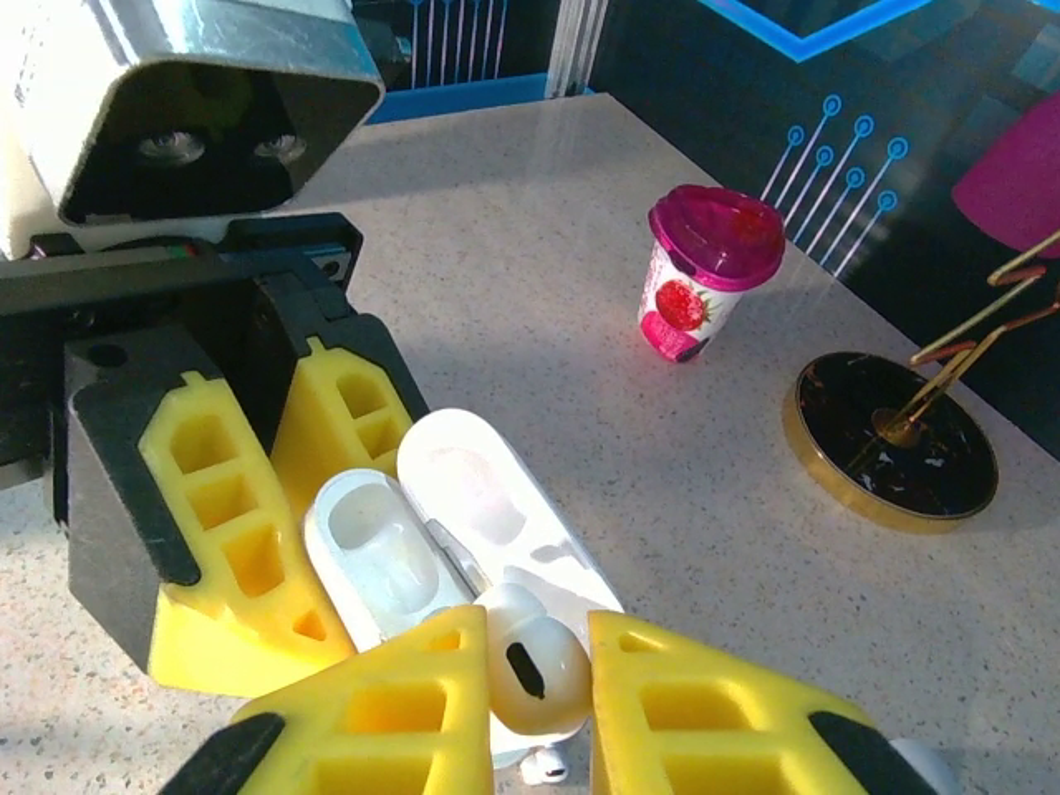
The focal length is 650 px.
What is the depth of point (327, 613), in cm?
11.7
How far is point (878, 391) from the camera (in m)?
0.498
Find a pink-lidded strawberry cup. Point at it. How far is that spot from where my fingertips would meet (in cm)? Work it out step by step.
Where the fingertips would meet: at (542, 645), depth ≈ 9.3 cm
Pink-lidded strawberry cup: at (719, 239), depth ≈ 43.2 cm
Ahead = object depth - fingertip depth = 43.2 - 9.3 = 33.9 cm
Right of the fingertips ≈ 12.3 cm
Down from the fingertips ≈ -14.5 cm
Distance = √(ahead² + right² + down²) = √(33.9² + 12.3² + (-14.5)²) = 38.9 cm
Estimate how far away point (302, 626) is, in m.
0.116
